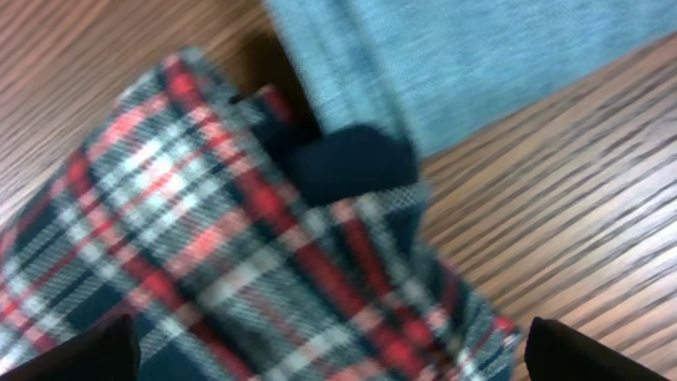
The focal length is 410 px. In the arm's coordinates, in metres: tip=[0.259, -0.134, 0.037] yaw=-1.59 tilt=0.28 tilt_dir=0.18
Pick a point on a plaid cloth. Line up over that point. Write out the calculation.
Plaid cloth: pixel (303, 313)
Spot straight below the gripper: (342, 326)
Error right in the picture ≈ -0.010 m
Error up in the picture ≈ 0.004 m
Picture right, in the arm's axes = (cos(yaw), sin(yaw)) = (cos(-1.59), sin(-1.59)) = (-0.019, -1.000)
Picture up, in the arm's axes = (-sin(yaw), cos(yaw)) = (1.000, -0.019)
Move = error right * picture right + error up * picture up = -0.010 * (-0.019, -1.000) + 0.004 * (1.000, -0.019) = (0.004, 0.010) m
Target = tip + move = (0.259, -0.134) + (0.004, 0.010) = (0.263, -0.124) m
Length of the move = sqrt(0.004^2 + 0.010^2) = 0.011 m
Already lined up (within 0.02 m)? 0.011 < 0.02, so yes
